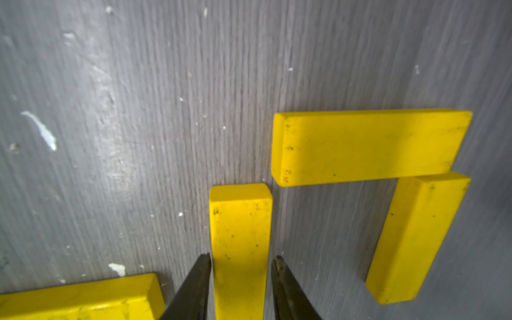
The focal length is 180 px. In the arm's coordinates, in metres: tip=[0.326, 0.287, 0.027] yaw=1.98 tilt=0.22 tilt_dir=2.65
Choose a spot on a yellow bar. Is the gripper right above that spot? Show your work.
Yellow bar: at (240, 204)
Spot straight below the gripper: (250, 263)
Error right in the picture ≈ -0.006 m
Error up in the picture ≈ 0.037 m
Picture right, in the arm's axes = (cos(yaw), sin(yaw)) = (cos(1.98), sin(1.98)) = (-0.398, 0.917)
Picture up, in the arm's axes = (-sin(yaw), cos(yaw)) = (-0.917, -0.398)
Move = error right × picture right + error up × picture up = -0.006 × (-0.398, 0.917) + 0.037 × (-0.917, -0.398) = (-0.032, -0.020) m
Target = tip + move = (0.326, 0.287) + (-0.032, -0.020) = (0.294, 0.267) m
Length of the move = √((-0.032)² + (-0.020)²) = 0.038 m
Lined up (within 0.02 m)? 0.038 ≥ 0.02, so no
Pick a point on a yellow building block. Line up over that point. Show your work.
Yellow building block: at (427, 198)
Spot straight below the gripper: (250, 263)
Error right in the picture ≈ 0.091 m
Error up in the picture ≈ 0.032 m
Picture right, in the arm's axes = (cos(yaw), sin(yaw)) = (cos(1.98), sin(1.98)) = (-0.398, 0.917)
Picture up, in the arm's axes = (-sin(yaw), cos(yaw)) = (-0.917, -0.398)
Move = error right × picture right + error up × picture up = 0.091 × (-0.398, 0.917) + 0.032 × (-0.917, -0.398) = (-0.066, 0.071) m
Target = tip + move = (0.326, 0.287) + (-0.066, 0.071) = (0.260, 0.358) m
Length of the move = √((-0.066)² + 0.071²) = 0.097 m
Already lined up (within 0.02 m)? 0.097 ≥ 0.02, so no
